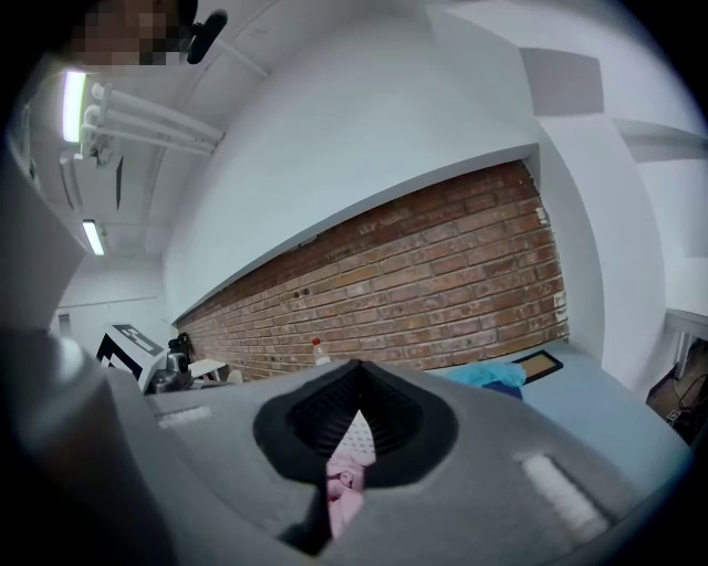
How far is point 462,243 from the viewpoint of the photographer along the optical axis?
519 mm

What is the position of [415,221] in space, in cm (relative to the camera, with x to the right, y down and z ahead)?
(21.6, -20.9, 58.2)

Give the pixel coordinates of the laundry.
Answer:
[342, 492]

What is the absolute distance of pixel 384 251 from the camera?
63.9cm

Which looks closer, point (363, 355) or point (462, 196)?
point (462, 196)

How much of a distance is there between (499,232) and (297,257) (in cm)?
87.8

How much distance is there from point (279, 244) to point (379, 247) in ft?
1.433

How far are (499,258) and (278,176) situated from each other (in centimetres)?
98.1

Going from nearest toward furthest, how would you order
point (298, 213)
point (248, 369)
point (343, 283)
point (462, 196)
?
point (462, 196)
point (298, 213)
point (343, 283)
point (248, 369)

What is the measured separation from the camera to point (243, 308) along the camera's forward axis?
1080mm

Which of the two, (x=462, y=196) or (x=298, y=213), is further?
(x=298, y=213)

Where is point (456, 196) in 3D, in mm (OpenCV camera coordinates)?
(356, -294, 514)

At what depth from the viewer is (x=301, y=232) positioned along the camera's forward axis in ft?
2.100

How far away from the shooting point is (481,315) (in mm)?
501

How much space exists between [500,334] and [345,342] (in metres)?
0.629

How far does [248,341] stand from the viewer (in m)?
1.093

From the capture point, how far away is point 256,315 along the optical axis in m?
1.018

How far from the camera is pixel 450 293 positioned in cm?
54.5
